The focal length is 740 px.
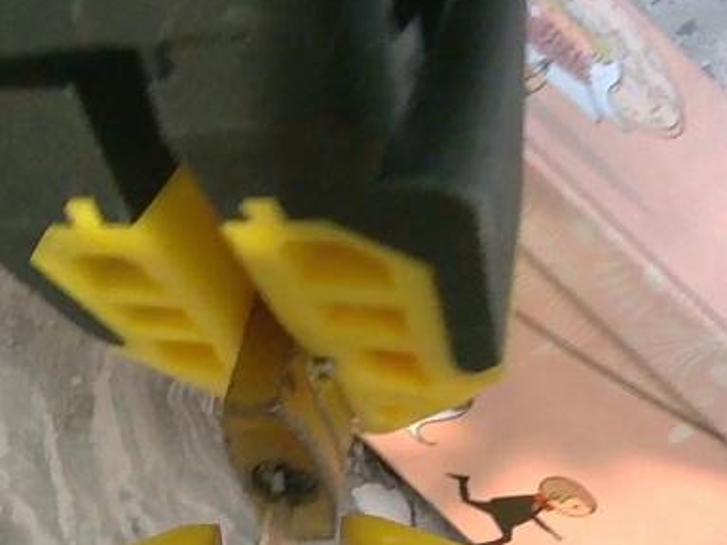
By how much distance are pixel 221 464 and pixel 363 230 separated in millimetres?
122

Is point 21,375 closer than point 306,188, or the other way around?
point 306,188

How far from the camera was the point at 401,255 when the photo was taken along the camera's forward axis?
67 mm

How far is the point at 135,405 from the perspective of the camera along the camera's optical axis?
16.4 centimetres

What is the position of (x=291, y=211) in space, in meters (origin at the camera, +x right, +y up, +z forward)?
(-0.007, 0.005, 0.066)

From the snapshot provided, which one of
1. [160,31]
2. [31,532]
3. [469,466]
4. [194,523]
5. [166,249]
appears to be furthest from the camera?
[469,466]

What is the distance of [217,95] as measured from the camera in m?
0.057

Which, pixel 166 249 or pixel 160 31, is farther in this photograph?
pixel 166 249

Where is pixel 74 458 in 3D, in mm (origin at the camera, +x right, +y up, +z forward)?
(-60, -39, 148)

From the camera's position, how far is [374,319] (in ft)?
0.260

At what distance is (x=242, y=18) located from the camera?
0.168 feet

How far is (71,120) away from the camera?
0.205ft

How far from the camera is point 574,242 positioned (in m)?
0.137

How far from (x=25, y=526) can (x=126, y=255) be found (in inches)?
3.35

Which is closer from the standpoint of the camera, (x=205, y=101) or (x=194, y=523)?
(x=205, y=101)

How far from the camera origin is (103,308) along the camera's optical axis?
8.7 cm

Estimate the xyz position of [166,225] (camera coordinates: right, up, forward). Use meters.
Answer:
(-0.021, 0.005, 0.076)

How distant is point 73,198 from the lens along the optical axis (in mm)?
70

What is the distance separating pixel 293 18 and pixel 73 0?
0.054 ft

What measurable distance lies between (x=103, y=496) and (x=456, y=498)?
92 millimetres

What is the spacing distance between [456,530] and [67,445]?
0.114m

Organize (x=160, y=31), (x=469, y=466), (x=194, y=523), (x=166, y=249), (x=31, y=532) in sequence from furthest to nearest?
(x=469, y=466)
(x=194, y=523)
(x=31, y=532)
(x=166, y=249)
(x=160, y=31)

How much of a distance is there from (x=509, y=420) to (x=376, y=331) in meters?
0.102
